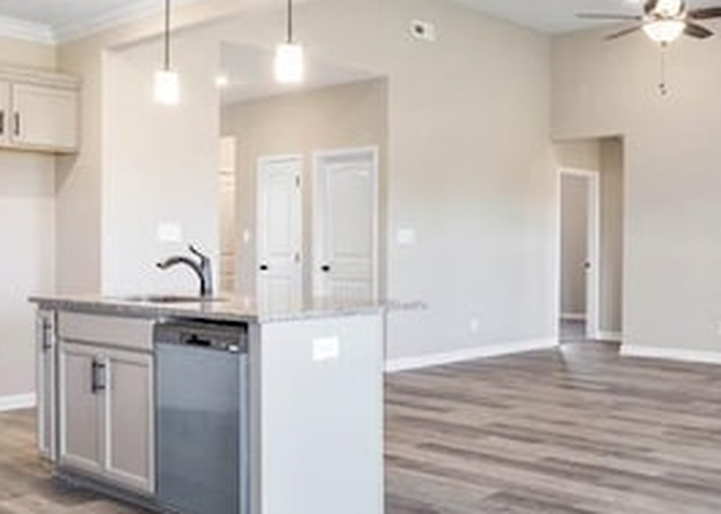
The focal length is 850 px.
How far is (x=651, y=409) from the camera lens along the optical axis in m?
5.74

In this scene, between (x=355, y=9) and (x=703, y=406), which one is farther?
(x=355, y=9)

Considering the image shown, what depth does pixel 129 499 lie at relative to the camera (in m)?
3.92

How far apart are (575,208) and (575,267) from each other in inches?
33.8

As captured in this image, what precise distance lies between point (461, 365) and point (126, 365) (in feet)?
15.1

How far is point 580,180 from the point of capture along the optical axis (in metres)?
11.3

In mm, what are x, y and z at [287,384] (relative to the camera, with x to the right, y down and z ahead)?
(-260, 484, 3263)

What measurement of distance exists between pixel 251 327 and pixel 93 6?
3.61 meters

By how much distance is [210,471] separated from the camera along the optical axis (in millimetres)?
3418

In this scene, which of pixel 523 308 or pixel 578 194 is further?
pixel 578 194

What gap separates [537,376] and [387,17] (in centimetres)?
344

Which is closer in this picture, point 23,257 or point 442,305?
point 23,257

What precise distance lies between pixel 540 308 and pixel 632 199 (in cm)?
160

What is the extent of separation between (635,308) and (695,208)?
1.20 m

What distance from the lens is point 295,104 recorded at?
8.75m

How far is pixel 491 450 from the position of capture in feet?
15.6

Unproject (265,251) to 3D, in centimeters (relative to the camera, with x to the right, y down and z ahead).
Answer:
(-94, -5, 909)

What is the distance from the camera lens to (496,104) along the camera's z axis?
28.5ft

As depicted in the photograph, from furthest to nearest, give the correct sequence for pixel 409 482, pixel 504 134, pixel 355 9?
1. pixel 504 134
2. pixel 355 9
3. pixel 409 482

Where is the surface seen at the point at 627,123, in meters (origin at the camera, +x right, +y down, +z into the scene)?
(2.79, -1.38, 8.58)

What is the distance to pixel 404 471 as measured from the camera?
4.36 m

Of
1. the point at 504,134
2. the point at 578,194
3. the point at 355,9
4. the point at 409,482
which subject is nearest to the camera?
the point at 409,482

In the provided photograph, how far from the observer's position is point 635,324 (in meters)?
8.50
